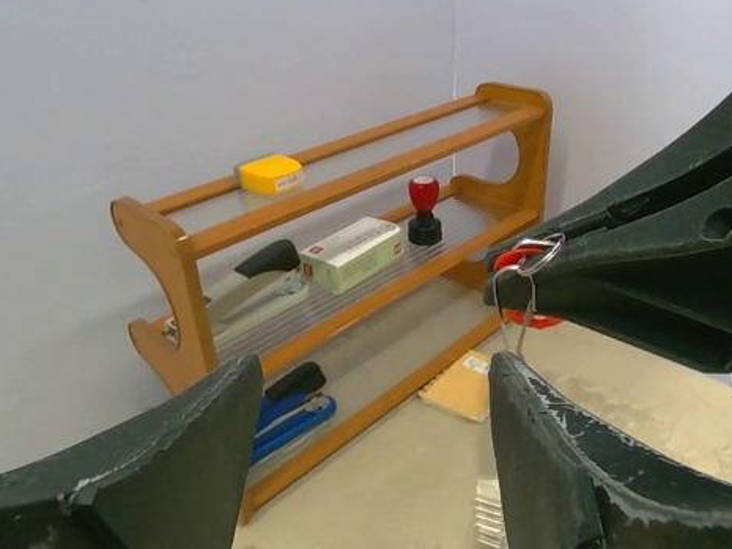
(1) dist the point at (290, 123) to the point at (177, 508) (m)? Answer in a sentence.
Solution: From the point at (290, 123) to the point at (177, 508) it is 0.658 meters.
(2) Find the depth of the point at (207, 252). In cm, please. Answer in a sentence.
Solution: The distance between the lens and the point at (207, 252) is 44.8 centimeters.
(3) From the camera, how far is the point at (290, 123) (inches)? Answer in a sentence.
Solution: Measured from the camera, the point at (290, 123) is 28.1 inches away.
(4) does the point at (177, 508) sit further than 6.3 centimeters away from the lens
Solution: yes
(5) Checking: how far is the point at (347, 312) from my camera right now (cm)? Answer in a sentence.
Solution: The point at (347, 312) lies at roughly 60.3 centimeters from the camera.
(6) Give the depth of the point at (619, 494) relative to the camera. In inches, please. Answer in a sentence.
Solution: The depth of the point at (619, 494) is 2.7 inches.
